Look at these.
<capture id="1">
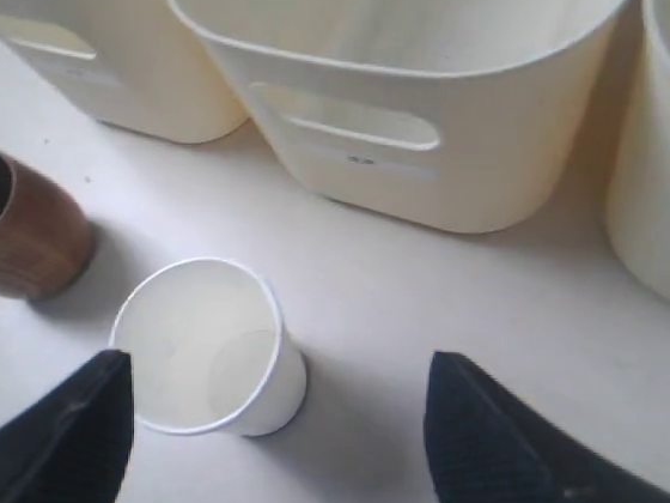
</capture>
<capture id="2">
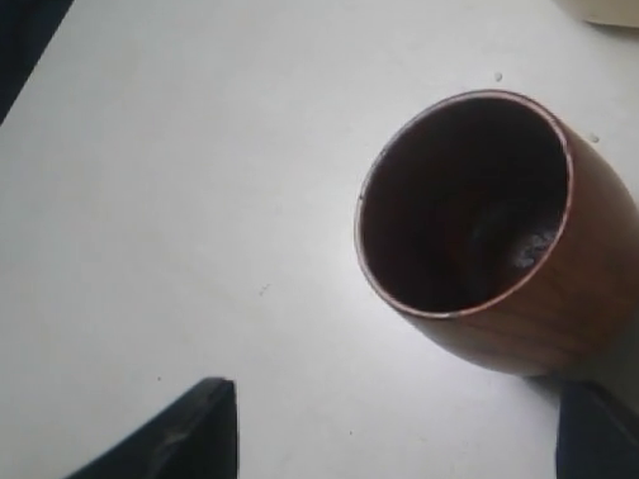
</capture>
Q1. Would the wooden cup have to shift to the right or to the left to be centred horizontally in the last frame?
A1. left

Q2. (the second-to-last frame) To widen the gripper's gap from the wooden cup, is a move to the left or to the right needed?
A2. right

